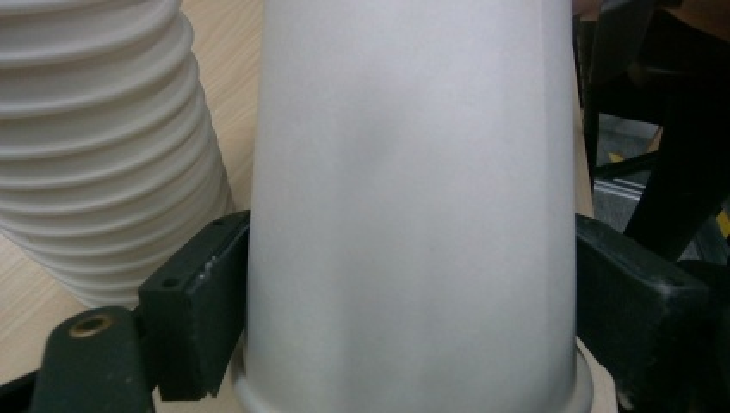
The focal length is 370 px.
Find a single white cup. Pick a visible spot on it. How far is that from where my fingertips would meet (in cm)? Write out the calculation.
Where the fingertips would meet: pixel (399, 228), depth ≈ 11.2 cm
Single white cup: pixel (414, 172), depth ≈ 5.8 cm
Forward = object depth − fingertip depth = 5.8 − 11.2 = -5.4 cm
Right of the fingertips ≈ -0.3 cm
Down from the fingertips ≈ -1.2 cm
Distance = √(forward² + right² + down²) = √((-5.4)² + (-0.3)² + (-1.2)²) = 5.5 cm
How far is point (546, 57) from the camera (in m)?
0.063
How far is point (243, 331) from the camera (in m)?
0.083
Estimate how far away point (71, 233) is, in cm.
12.6
